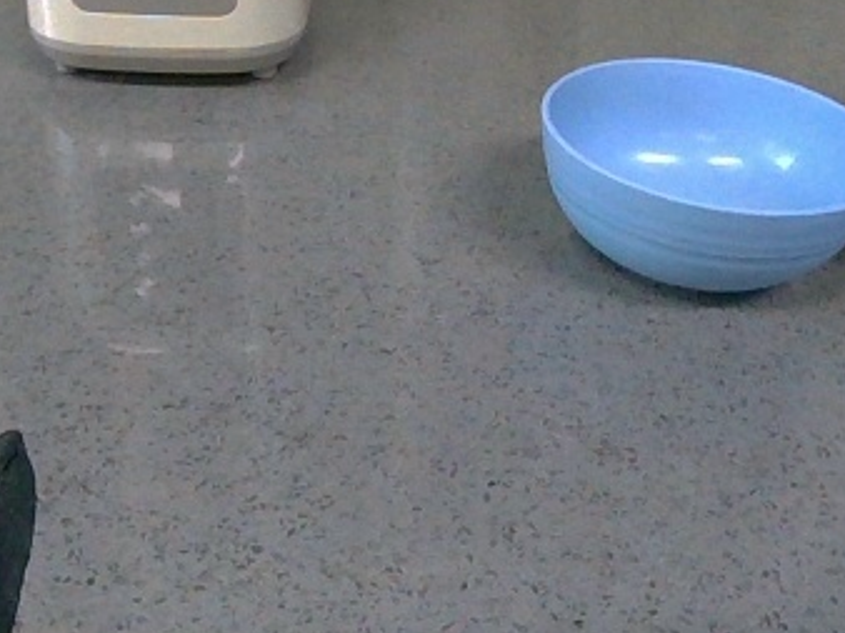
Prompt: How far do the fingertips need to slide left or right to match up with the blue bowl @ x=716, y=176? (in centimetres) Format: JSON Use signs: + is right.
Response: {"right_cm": 15.5}

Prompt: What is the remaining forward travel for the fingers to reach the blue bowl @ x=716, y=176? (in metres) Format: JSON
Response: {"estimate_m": 0.321}

